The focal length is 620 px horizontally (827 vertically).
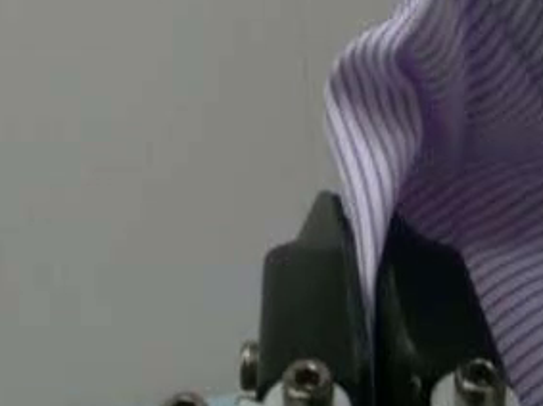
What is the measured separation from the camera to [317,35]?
687 millimetres

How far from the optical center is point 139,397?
2.100 ft

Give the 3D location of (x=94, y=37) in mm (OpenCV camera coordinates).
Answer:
(-181, -128, 649)

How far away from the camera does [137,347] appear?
2.097ft

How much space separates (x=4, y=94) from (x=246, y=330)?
0.304 meters

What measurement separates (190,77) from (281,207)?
5.55 inches

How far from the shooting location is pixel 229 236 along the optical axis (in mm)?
659

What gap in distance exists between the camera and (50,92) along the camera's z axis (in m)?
0.639

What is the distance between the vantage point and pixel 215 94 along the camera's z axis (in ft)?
2.186

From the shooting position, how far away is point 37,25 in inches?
25.24

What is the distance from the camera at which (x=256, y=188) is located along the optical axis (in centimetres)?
66.6

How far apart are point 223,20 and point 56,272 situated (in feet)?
0.864

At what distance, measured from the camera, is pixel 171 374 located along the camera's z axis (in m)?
0.644

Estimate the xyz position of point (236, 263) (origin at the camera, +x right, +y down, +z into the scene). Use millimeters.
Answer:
(-36, 49, 659)

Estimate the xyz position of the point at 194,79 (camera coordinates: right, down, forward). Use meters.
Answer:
(-0.080, -0.097, 0.663)

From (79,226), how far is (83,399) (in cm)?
13.2
